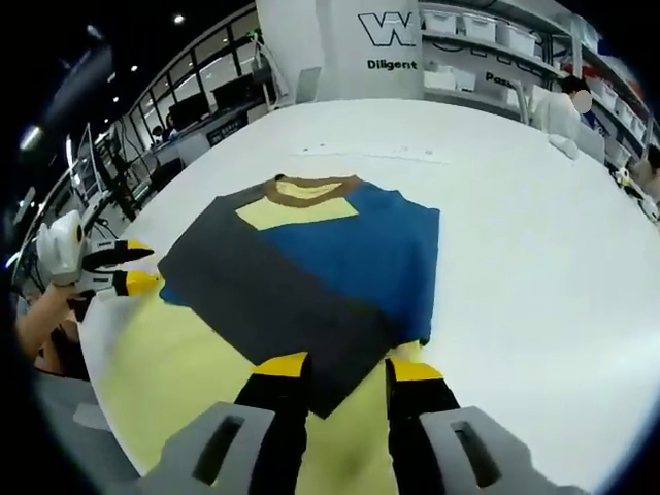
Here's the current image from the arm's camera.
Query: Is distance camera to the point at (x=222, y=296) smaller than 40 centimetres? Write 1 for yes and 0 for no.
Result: 1
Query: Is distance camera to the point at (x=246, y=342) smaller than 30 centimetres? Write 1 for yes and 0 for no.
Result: 1
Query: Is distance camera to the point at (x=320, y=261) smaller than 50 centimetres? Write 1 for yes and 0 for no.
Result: 1
